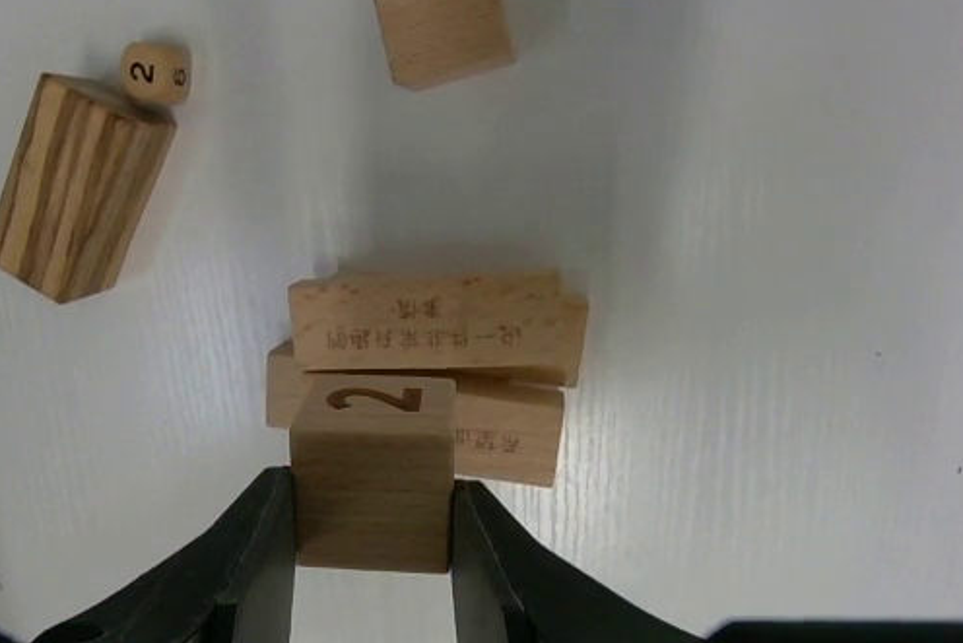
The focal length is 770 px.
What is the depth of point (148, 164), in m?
0.230
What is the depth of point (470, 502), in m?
0.127
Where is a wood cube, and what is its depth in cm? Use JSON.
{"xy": [90, 152], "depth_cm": 21.3}
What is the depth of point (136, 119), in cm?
21.4
